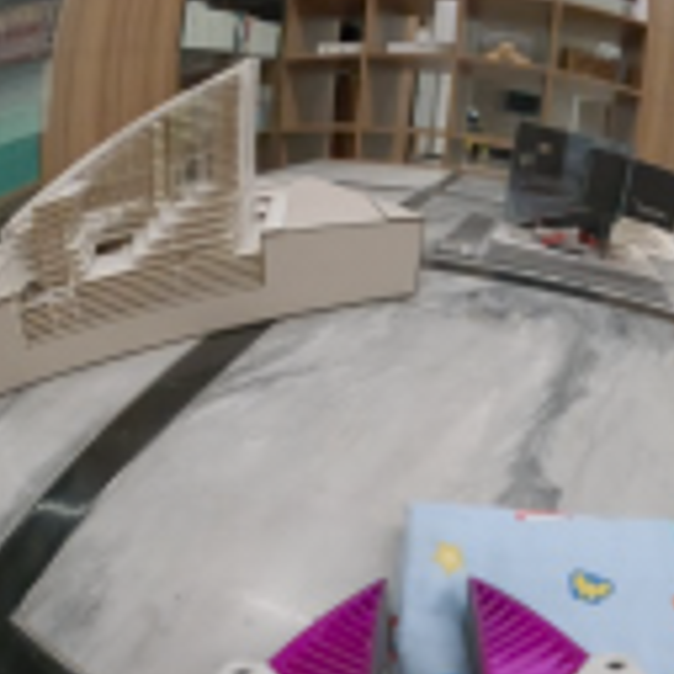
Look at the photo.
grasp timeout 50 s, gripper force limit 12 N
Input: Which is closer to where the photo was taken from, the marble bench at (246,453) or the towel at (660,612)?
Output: the towel
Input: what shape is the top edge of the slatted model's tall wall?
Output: It's a curve that sweeps up to a tall point at one end.
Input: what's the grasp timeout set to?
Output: 50 s
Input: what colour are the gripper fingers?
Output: purple / magenta
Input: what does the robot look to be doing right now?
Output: grasping or handling a patterned cloth
